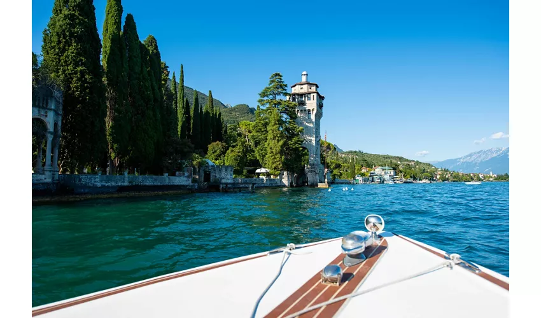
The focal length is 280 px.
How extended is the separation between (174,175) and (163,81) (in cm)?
1391

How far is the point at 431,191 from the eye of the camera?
109ft

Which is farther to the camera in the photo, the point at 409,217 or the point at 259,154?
the point at 259,154

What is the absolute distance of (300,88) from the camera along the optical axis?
48438 mm

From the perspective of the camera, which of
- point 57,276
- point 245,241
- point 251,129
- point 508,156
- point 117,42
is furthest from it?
point 251,129

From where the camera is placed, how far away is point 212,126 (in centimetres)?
4512

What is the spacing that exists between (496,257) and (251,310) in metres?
5.92

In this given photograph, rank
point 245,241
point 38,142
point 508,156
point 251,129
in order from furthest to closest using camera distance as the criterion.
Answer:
point 251,129 → point 38,142 → point 245,241 → point 508,156

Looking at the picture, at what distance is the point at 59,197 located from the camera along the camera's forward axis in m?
15.9

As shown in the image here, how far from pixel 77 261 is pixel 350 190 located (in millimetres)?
36030

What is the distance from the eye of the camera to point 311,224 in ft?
32.2

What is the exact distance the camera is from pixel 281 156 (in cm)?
3825

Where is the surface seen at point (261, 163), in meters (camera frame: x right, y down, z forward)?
(-1.35, 0.60, 40.81)

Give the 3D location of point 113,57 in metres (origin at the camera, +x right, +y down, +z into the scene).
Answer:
(-11.71, -7.58, 20.84)

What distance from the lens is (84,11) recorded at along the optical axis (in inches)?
702

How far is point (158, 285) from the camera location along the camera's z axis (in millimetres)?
2566

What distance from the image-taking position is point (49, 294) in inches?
153

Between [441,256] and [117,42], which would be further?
[117,42]

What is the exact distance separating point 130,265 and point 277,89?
131 feet

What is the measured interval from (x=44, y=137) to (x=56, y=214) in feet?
22.4

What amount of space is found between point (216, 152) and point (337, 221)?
1145 inches

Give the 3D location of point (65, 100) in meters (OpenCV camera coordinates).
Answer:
(-12.46, -3.57, 16.95)

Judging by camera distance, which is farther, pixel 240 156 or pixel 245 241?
pixel 240 156
